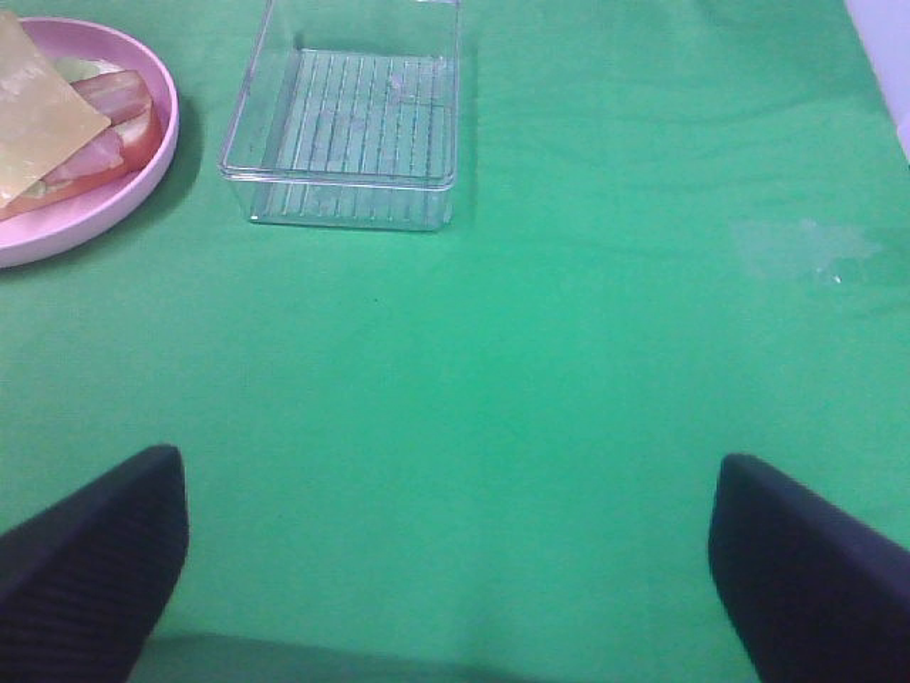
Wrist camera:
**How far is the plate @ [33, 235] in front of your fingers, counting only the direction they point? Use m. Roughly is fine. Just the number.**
0.31

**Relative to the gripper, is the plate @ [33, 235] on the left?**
yes

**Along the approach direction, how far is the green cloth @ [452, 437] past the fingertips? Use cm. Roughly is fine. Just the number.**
21

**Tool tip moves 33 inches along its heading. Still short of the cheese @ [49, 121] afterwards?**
no

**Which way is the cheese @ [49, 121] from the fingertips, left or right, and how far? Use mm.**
235 left

